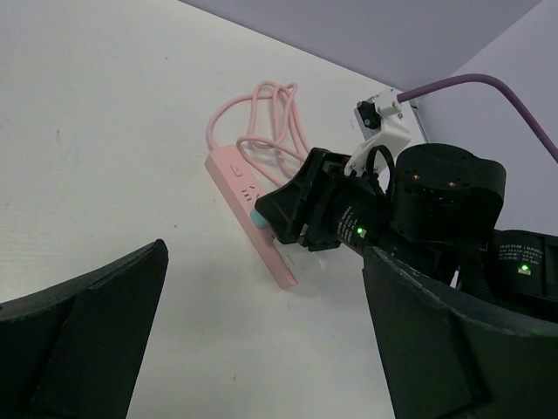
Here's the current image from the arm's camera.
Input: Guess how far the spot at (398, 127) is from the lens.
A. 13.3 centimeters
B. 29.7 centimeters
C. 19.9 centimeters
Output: B
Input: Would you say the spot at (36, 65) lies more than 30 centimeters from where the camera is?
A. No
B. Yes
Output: B
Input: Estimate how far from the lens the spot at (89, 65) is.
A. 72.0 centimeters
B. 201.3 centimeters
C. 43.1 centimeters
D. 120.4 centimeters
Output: C
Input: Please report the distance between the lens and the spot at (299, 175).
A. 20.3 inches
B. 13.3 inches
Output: B
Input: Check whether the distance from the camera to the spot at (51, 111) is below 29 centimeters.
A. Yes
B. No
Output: B
